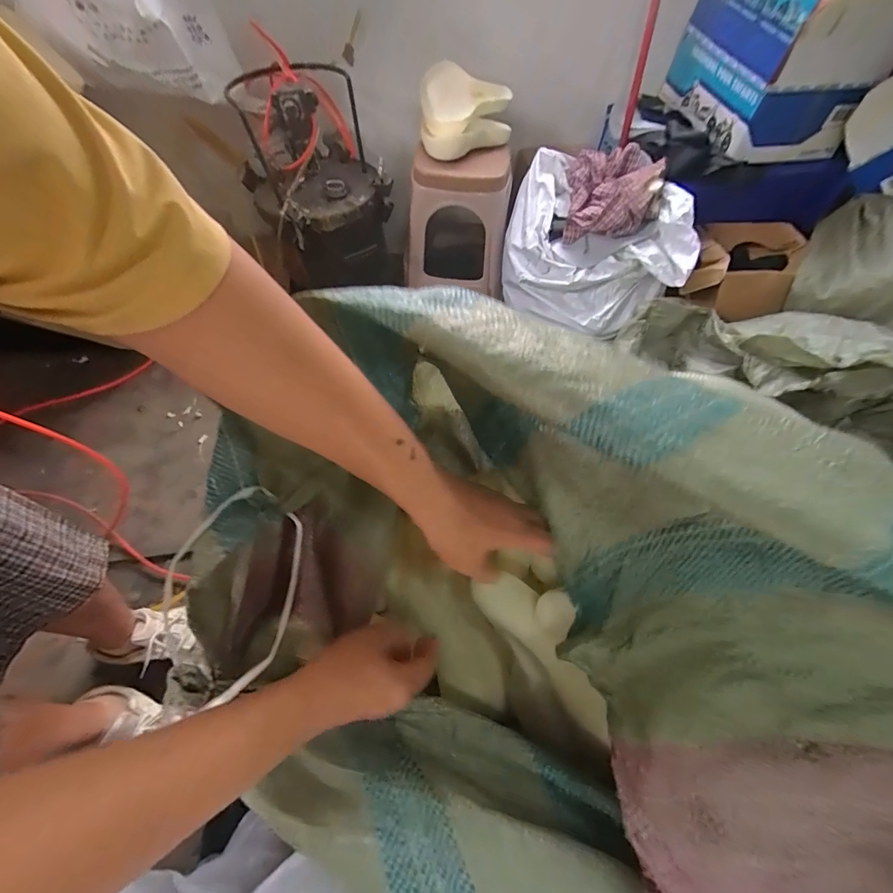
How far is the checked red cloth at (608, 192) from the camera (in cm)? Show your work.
Opposite edges: (566, 179), (663, 179)
Physical size: about 26.6 cm
Size in pixels = 663 - 566 = 97 px
Focal length: about 420 px
Depth = focal length * physical size / size in pixels = 420 * 26.6 / 97 = 115.2 cm
